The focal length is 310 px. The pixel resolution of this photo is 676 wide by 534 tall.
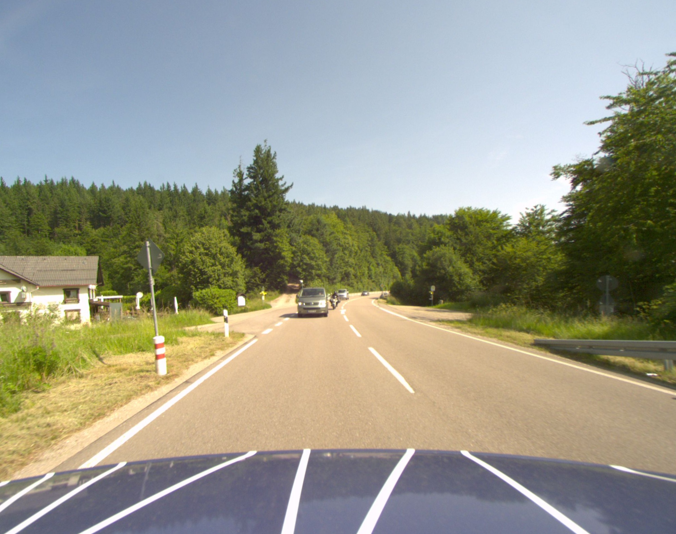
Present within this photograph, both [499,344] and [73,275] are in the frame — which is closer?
[499,344]

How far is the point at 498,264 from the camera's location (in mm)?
47120

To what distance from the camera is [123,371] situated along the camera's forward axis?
6.42m

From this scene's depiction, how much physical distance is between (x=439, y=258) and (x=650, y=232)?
29.0m

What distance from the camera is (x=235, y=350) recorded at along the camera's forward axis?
8.70 m

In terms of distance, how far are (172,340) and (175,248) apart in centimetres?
6170

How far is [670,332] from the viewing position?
8001 millimetres

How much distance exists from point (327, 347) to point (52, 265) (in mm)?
44057

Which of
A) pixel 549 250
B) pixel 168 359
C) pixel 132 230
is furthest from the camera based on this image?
pixel 132 230

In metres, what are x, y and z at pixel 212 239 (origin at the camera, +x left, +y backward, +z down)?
(18.44, -43.82, -3.99)

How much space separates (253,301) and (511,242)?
43877 mm

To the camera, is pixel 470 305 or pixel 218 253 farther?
pixel 218 253

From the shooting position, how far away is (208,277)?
40.7 m

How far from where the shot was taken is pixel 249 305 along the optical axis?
133 ft

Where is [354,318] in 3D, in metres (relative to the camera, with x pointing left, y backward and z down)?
(-0.93, -18.70, 3.16)

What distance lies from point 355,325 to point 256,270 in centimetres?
4755

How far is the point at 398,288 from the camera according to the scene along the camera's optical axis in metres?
59.5

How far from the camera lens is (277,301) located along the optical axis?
156 ft

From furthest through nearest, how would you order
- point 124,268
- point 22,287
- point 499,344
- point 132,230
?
point 124,268
point 132,230
point 22,287
point 499,344

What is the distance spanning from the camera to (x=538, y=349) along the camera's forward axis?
8494 millimetres

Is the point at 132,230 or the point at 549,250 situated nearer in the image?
the point at 549,250

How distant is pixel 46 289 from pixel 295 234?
41.5 metres

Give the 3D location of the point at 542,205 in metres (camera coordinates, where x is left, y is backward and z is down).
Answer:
(-31.94, -53.37, -9.42)
